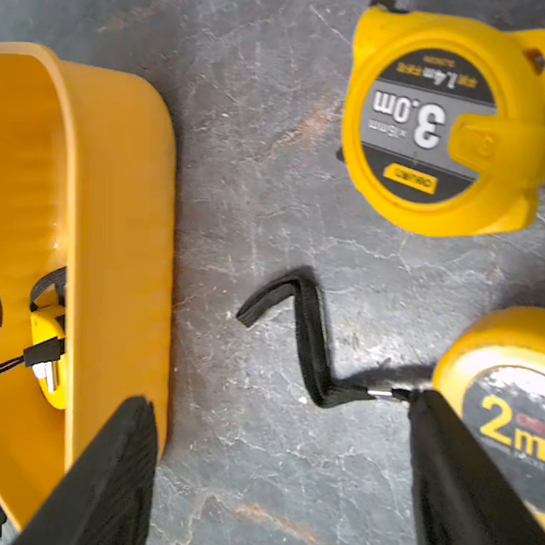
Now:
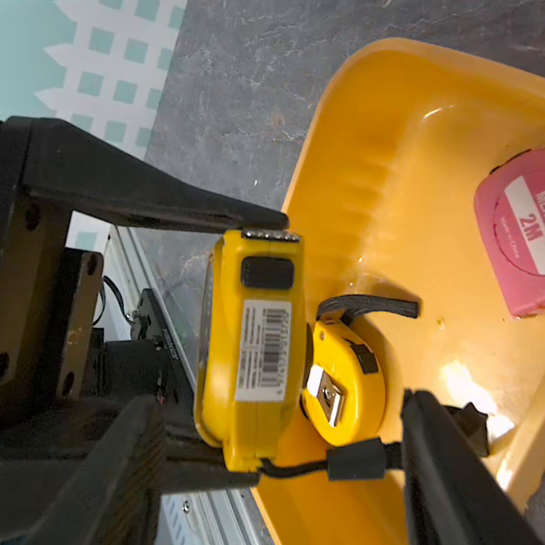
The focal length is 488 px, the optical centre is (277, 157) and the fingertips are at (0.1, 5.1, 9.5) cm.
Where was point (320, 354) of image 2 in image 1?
[36, 334]
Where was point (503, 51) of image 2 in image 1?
[91, 35]
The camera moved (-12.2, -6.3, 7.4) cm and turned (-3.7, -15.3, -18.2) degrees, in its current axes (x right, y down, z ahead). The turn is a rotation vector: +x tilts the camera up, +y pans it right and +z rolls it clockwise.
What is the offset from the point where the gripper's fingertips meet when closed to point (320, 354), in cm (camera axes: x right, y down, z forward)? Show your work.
In image 1: (36, 334)
Lens distortion: small
Without the rotation = (36, 334) rotated by (3.7, 15.3, 18.2) degrees = (150, 229)
Shift in x = 150 - 320 = -170 px
Pixels from centre = 150 - 277 = -127 px
Depth = (focal length * move right - pixels from centre * move ahead) / shift = (488 * (-12.2) - (-127) * 7.4) / (-170) = (-5953.6 - (-939.8)) / (-170) = -5013.8 / (-170) = 29.5 cm
Right of the camera ~ 2.6 cm
Down from the camera ~ 11.1 cm
From the fingertips = (right, down, depth) - fingertips = (2.6, 11.1, 29.5) - (0.1, 5.1, 9.5) = (2.5, 6.0, 20.0) cm
Would closing now pinch that exact spot? no
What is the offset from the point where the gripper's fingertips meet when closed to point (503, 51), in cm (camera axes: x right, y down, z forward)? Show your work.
In image 1: (91, 35)
Lens distortion: small
Without the rotation = (91, 35) rotated by (3.7, 15.3, 18.2) degrees = (275, -22)
Shift in x = 275 - 503 = -228 px
Pixels from centre = 275 - 277 = -2 px
Depth = (focal length * move right - pixels from centre * move ahead) / shift = (488 * (-12.2) - (-2) * 7.4) / (-228) = (-5953.6 - (-14.8)) / (-228) = -5938.8 / (-228) = 26.0 cm
Right of the camera ~ 12.1 cm
Down from the camera ~ -5.3 cm
From the fingertips = (right, down, depth) - fingertips = (12.1, -5.3, 26.0) - (0.1, 5.1, 9.5) = (12.0, -10.4, 16.5) cm
Would closing now pinch that exact spot? no
